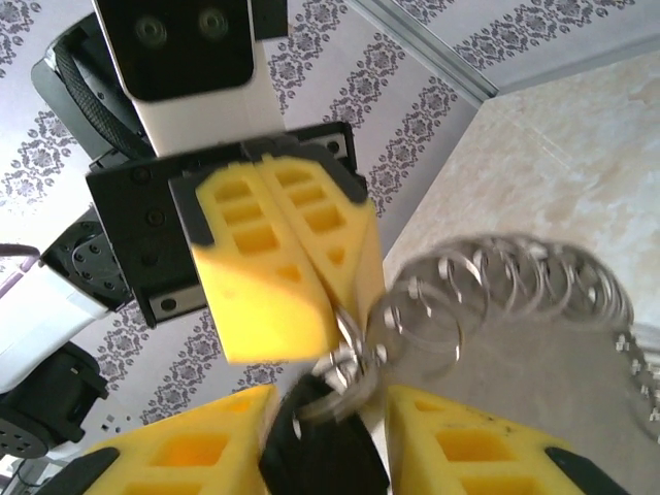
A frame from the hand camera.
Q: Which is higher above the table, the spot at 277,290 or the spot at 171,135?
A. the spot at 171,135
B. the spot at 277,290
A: A. the spot at 171,135
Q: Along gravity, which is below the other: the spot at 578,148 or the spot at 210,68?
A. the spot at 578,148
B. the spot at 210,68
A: A. the spot at 578,148
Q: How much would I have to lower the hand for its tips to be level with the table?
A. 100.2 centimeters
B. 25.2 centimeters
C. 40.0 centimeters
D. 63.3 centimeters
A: B. 25.2 centimeters
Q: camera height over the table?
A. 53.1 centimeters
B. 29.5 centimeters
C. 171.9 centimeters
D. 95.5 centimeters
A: B. 29.5 centimeters
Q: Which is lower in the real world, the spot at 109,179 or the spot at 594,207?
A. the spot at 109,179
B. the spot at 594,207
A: B. the spot at 594,207
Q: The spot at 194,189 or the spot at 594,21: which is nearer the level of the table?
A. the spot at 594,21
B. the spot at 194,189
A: A. the spot at 594,21
